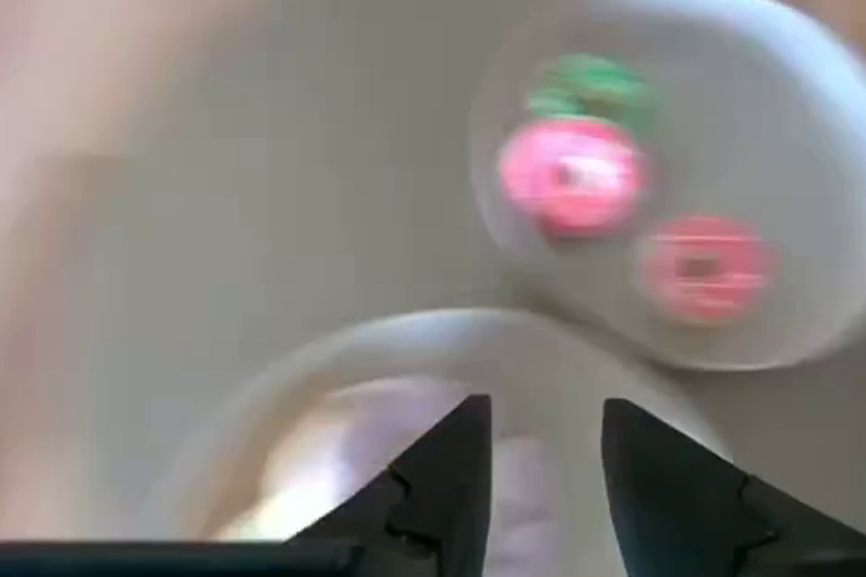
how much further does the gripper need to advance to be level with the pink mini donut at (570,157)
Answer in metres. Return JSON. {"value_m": 0.161}
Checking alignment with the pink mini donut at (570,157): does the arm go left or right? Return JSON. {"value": "right"}
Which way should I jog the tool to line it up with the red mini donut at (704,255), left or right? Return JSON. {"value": "right"}
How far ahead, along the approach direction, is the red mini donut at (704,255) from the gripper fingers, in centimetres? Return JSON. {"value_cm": 15.0}
